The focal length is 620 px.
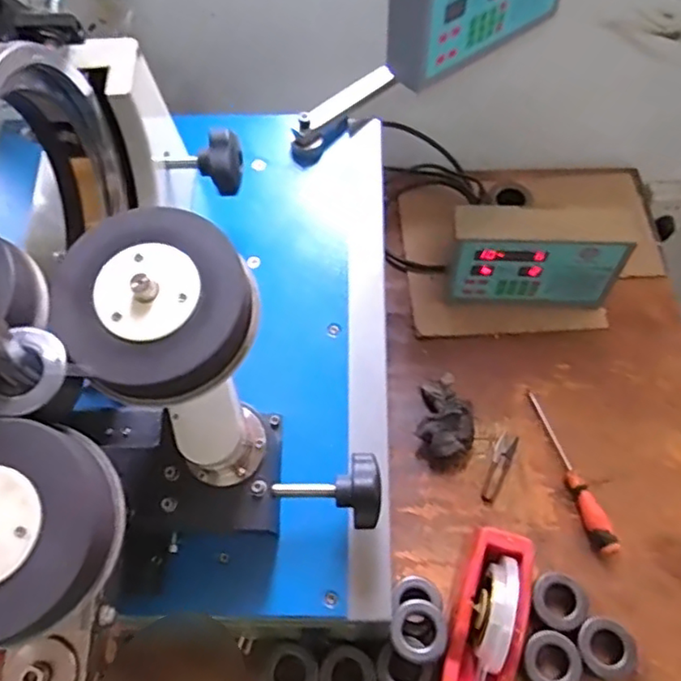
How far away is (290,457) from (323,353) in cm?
11.3

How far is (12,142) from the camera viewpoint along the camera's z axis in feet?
2.43

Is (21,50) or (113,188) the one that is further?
(113,188)

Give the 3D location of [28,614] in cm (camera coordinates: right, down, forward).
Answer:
(-17.9, 15.7, 35.4)

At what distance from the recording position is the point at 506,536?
0.68 m

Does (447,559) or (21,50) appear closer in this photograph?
(21,50)

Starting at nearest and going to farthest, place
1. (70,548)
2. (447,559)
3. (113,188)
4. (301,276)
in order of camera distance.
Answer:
1. (70,548)
2. (113,188)
3. (301,276)
4. (447,559)

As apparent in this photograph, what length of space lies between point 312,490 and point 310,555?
0.228 ft

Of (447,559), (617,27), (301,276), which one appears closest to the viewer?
(301,276)

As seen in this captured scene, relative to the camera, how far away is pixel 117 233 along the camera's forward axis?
436 millimetres

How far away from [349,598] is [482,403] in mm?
370

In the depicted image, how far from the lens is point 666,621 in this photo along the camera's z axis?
2.358 ft

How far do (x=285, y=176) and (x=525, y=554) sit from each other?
49.7 centimetres

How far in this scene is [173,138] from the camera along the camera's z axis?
0.62 m

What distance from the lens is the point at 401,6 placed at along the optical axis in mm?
628

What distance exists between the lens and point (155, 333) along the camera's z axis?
1.363 ft

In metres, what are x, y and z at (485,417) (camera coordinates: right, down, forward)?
(0.195, 0.104, 0.831)

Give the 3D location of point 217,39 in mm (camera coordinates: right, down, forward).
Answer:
(-166, -406, 833)

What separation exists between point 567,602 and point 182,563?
1.407 ft

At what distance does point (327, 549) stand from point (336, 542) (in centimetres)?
1.1

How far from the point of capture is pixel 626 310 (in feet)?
2.87

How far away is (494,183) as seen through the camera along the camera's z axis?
959mm

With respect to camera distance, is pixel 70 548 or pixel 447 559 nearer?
pixel 70 548
